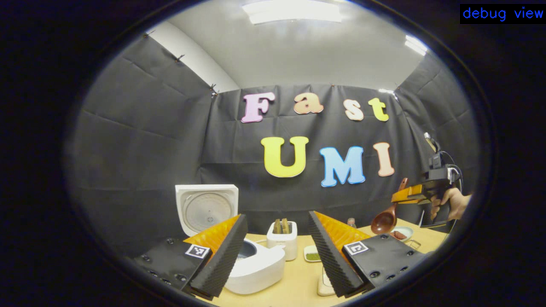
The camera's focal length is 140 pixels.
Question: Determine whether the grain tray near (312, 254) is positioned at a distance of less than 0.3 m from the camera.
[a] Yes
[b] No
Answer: b

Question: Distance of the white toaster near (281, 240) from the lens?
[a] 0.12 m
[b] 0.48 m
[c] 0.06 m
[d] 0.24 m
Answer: b

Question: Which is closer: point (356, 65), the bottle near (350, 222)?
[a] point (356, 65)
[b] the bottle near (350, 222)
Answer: b

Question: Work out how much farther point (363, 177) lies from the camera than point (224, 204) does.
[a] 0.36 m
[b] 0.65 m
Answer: a

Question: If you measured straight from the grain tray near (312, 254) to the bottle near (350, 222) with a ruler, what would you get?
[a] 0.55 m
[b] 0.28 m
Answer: b

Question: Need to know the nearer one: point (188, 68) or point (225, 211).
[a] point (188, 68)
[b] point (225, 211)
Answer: b

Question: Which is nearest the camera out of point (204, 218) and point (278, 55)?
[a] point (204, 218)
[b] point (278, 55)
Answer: a

